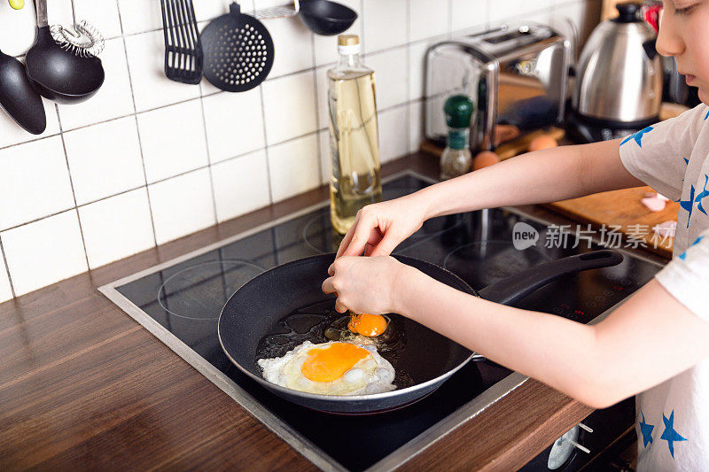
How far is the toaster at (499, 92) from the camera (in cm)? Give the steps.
Opposite edges: (422, 89), (567, 89)
Real size ~ 32.4 cm
Size in pixels = 567 - 422 = 145 px
Focal length ~ 680 px
Depth = focal length * real size / size in pixels = 680 * 32.4 / 145 = 151.9 cm
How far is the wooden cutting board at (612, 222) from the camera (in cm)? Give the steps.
Opposite edges: (543, 205), (673, 243)
Real size ~ 25.6 cm
Size in pixels = sqrt((673 - 543)**2 + (243 - 205)**2) = 135 px
Depth = focal length * real size / size in pixels = 680 * 25.6 / 135 = 128.9 cm
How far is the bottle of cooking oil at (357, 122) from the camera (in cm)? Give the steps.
Opposite edges: (342, 34), (346, 233)
Real size ~ 37.1 cm
Size in pixels = sqrt((346 - 342)**2 + (233 - 34)**2) = 199 px
Depth = focal length * real size / size in pixels = 680 * 37.1 / 199 = 126.8 cm
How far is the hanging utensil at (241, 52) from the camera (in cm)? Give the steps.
Opposite edges: (235, 2), (235, 92)
Real size ~ 15.9 cm
Size in pixels = 92 - 2 = 90 px
Depth = focal length * real size / size in pixels = 680 * 15.9 / 90 = 120.1 cm
